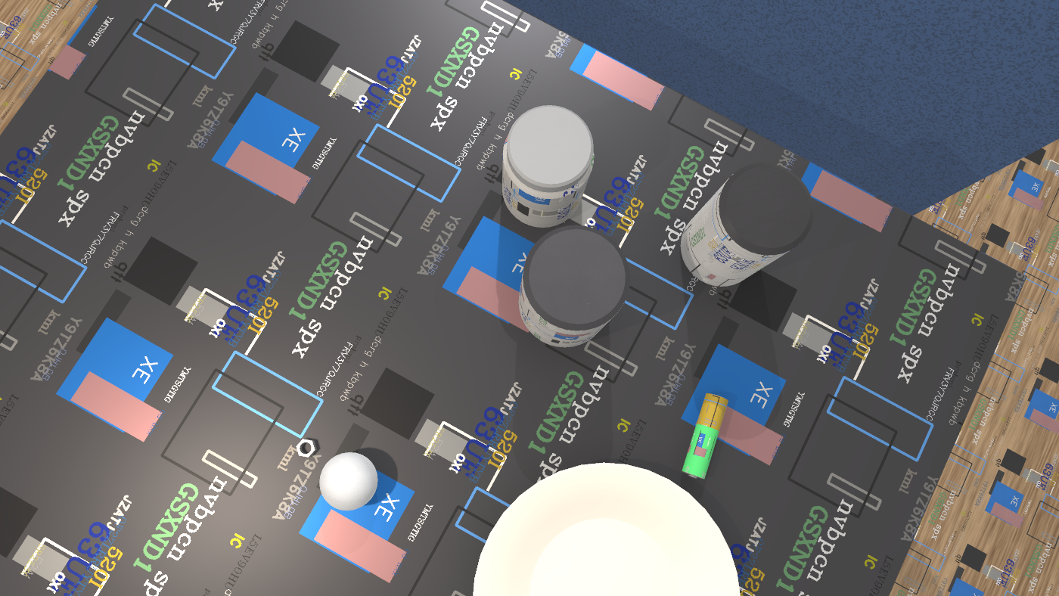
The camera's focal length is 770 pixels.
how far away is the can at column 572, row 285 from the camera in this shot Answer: Around 20.7 inches
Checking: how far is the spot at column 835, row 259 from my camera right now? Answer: Around 25.7 inches
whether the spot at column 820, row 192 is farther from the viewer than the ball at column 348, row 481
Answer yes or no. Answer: Yes
